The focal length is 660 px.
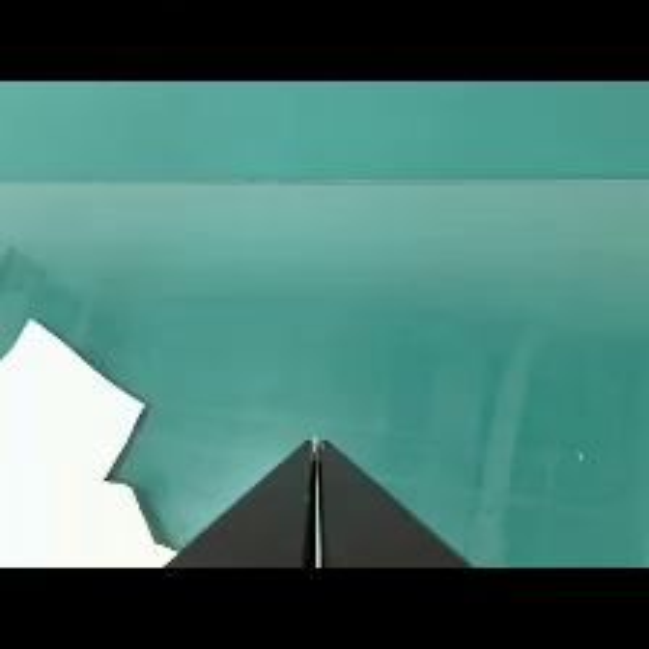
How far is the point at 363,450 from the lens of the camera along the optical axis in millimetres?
545

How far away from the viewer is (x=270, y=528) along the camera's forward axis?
0.383 ft

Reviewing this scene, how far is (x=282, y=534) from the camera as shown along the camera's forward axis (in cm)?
11.5

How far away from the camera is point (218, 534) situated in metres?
0.114

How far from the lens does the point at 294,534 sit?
4.54 inches

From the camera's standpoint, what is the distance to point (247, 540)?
0.367 feet

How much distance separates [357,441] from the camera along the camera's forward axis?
21.65 inches

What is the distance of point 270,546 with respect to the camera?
0.110 m
